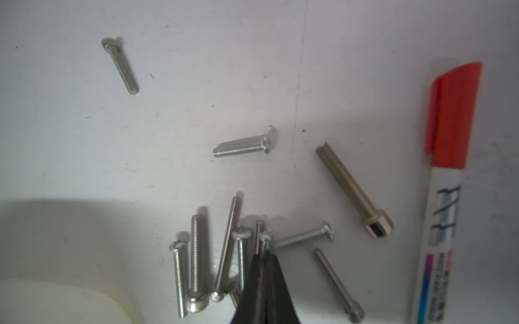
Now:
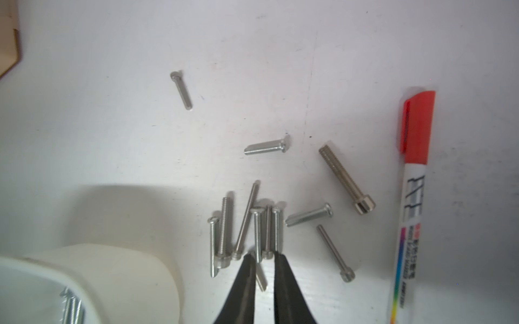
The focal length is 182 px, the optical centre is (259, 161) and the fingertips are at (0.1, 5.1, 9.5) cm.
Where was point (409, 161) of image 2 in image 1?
[439, 164]
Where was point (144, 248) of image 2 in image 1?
[91, 281]
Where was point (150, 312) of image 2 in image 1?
out of view
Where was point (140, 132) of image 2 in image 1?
[70, 127]
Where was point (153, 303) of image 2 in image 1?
out of view
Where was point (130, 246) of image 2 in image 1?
[72, 279]
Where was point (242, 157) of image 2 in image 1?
[212, 160]
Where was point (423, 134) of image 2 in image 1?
[463, 127]
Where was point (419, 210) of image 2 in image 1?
[452, 232]
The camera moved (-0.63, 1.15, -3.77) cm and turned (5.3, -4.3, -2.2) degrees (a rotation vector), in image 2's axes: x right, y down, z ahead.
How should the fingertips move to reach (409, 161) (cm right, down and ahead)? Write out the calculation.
Same point in image 1: (439, 164)
Lens distortion: small
Corrected for the turn = (439, 164) rotated by (-5.3, 4.3, 2.2) degrees = (469, 190)
Disparity in x = 469 - 409 = 60 px
Pixels from centre = 469 - 259 = 210 px
Depth = (focal length * move right - pixels from centre * move ahead) / disparity = (182 * (-0.63) - 210 * (-3.77)) / 60 = (-114.66 - (-791.7)) / 60 = 677.04 / 60 = 11.3 cm
Right of the camera = (x - centre x) * depth / focal length = (409 - 259) * 11.3 / 182 = 9.3 cm
Down from the camera = (y - centre y) * depth / focal length = (161 - 161) * 11.3 / 182 = 0.0 cm
Offset = (right, down, depth) - fingertips = (9.3, 0.0, 11.3) - (0.1, 5.1, 9.5) = (9.2, -5.1, 1.8) cm
Would closing now pinch that exact spot? no
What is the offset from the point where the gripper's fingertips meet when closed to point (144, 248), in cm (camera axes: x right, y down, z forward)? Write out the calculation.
Same point in image 1: (91, 281)
Lens distortion: small
Corrected for the turn = (91, 281) rotated by (-5.3, 4.3, 2.2) degrees = (100, 291)
Disparity in x = 100 - 144 = -44 px
Pixels from centre = 100 - 259 = -159 px
Depth = (focal length * move right - pixels from centre * move ahead) / disparity = (182 * (-0.63) - (-159) * (-3.77)) / (-44) = (-114.66 - 599.43) / (-44) = -714.09 / (-44) = 16.2 cm
Right of the camera ~ -10.2 cm
Down from the camera ~ 7.2 cm
Offset = (right, down, depth) - fingertips = (-10.2, 7.2, 16.2) - (0.1, 5.1, 9.5) = (-10.3, 2.1, 6.7) cm
Would closing now pinch that exact spot? no
